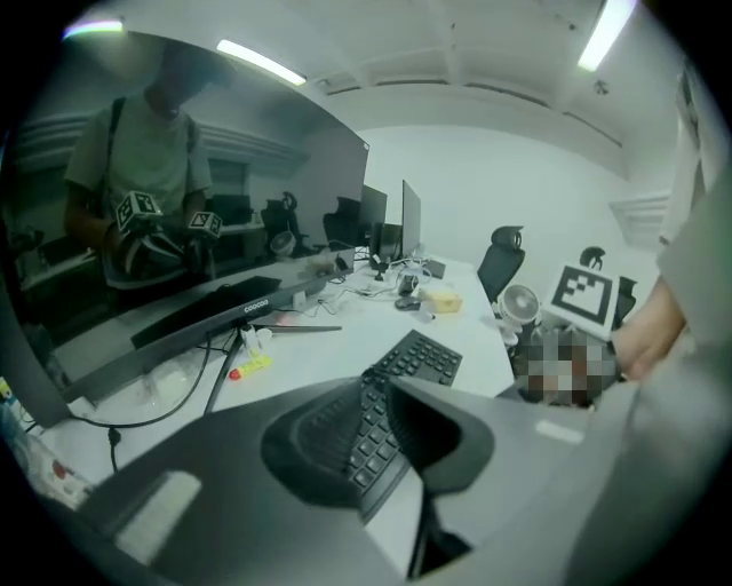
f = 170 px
point (x=410, y=159) distance from viewpoint	184.6 centimetres
the keyboard seen at (x=418, y=361) distance from viewpoint	29.8 centimetres
point (x=456, y=190) distance from viewpoint	179.7 centimetres
point (x=295, y=286) distance from viewpoint	32.8 centimetres
point (x=300, y=339) distance from viewpoint	35.3 centimetres
point (x=412, y=173) distance from viewpoint	189.5 centimetres
point (x=336, y=335) camera range	38.5 centimetres
3D dist point (x=300, y=339) to point (x=295, y=286)	11.7 centimetres
